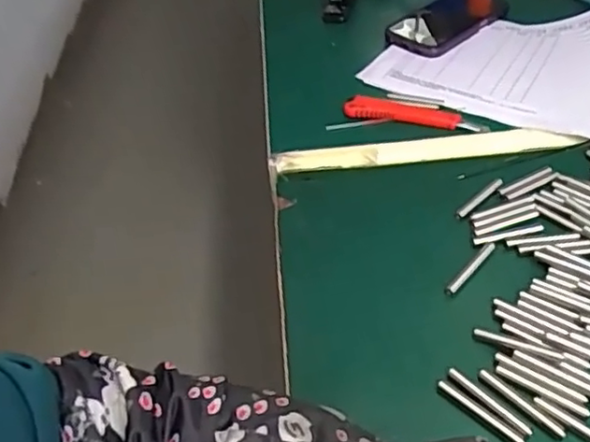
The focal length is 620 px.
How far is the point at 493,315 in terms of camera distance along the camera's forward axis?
1.386 feet

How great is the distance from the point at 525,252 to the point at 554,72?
27.4cm

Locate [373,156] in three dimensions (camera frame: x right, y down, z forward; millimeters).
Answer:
(71, -59, 559)

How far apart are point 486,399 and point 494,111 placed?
318mm

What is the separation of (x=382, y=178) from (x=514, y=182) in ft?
0.37

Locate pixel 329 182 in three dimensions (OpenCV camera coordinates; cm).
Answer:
(3.1, -3.4, 54.4)

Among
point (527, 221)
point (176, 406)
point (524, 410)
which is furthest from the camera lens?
point (527, 221)

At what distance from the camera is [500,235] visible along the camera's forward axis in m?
0.48

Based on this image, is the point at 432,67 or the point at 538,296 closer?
the point at 538,296

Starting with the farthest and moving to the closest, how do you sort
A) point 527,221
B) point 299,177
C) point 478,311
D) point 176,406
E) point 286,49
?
1. point 286,49
2. point 299,177
3. point 527,221
4. point 478,311
5. point 176,406

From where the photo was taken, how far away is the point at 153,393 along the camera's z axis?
0.32m

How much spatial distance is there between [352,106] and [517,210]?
0.635 ft

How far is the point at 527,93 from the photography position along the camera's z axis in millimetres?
614

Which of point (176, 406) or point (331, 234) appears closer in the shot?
point (176, 406)

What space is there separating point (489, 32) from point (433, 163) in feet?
0.92

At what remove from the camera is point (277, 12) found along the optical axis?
0.86 metres

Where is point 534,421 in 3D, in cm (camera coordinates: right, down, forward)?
(14.2, 11.9, 37.1)

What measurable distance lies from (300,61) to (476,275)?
43.5 centimetres

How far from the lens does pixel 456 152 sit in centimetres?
56.1

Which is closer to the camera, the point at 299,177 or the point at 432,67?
the point at 299,177

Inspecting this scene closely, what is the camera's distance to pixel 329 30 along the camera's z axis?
0.78 metres

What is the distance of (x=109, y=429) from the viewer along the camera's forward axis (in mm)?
290

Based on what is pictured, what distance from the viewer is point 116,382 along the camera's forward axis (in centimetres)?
31.4
